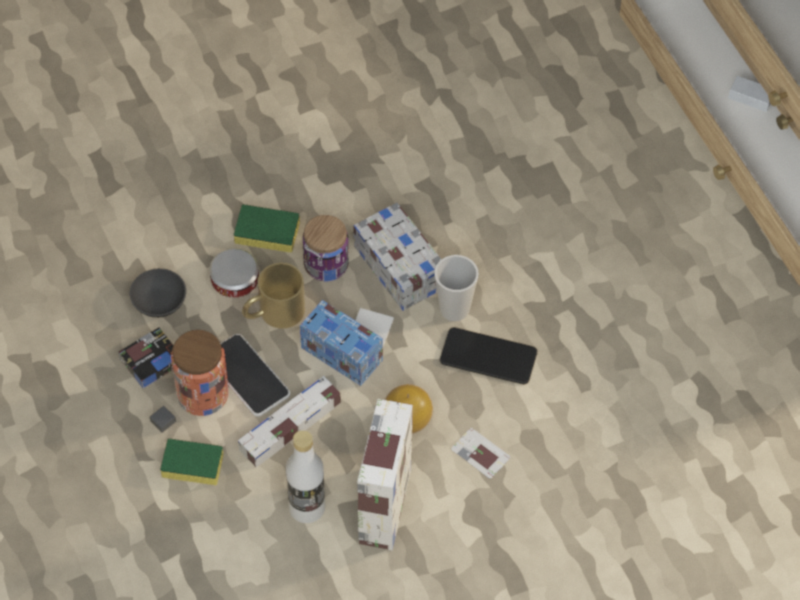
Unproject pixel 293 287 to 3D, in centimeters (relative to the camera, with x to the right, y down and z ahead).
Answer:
(-18.4, -2.2, 394.8)

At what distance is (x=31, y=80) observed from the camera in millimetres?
4213

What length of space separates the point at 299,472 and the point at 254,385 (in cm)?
30.1

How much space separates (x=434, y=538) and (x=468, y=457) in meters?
0.16

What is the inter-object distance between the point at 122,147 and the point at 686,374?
109.6 cm

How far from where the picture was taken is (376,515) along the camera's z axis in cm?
361.2

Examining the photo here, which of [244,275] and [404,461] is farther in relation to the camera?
[244,275]

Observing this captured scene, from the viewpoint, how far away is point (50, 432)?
3.82 metres

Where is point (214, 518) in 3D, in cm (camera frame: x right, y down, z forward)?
(-30.3, 35.7, 373.6)

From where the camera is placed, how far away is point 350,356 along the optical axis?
12.510ft

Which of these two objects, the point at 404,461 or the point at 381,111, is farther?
the point at 381,111

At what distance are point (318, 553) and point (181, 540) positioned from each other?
0.22 meters

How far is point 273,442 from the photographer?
3.77 m

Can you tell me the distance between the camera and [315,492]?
365.1 cm

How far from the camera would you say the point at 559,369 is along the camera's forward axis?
3890 mm

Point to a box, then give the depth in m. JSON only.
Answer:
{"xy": [398, 255], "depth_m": 3.930}

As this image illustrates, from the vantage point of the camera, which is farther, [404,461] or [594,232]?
[594,232]

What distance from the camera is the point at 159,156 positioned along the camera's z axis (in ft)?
13.53
